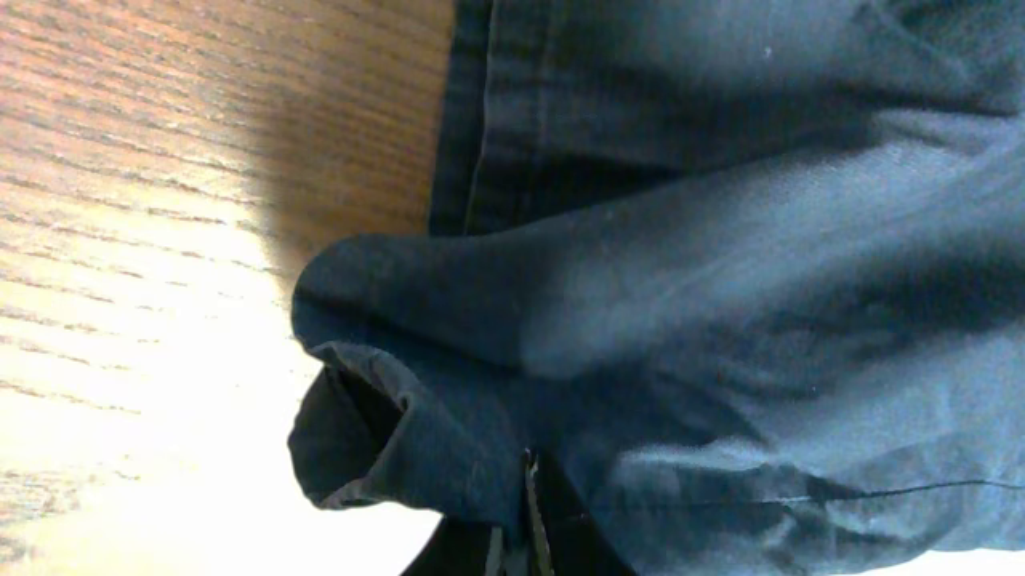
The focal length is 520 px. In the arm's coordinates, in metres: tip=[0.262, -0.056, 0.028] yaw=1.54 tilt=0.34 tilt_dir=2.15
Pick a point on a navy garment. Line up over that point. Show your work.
Navy garment: at (702, 303)
Spot straight below the gripper: (475, 394)
Gap right in the picture ≈ 0.061 m
Gap up in the picture ≈ 0.019 m
Picture right, in the arm's axes = (cos(yaw), sin(yaw)) = (cos(1.54), sin(1.54)) = (0.031, 1.000)
Picture up, in the arm's axes = (-sin(yaw), cos(yaw)) = (-1.000, 0.031)
Move = gap right * picture right + gap up * picture up = 0.061 * (0.031, 1.000) + 0.019 * (-1.000, 0.031) = (-0.017, 0.062) m
Target = tip + move = (0.262, -0.056) + (-0.017, 0.062) = (0.245, 0.006) m
Distance to move = sqrt((-0.017)^2 + 0.062^2) = 0.064 m
Lined up before the move (within 0.02 m)? 0.064 >= 0.02, so no
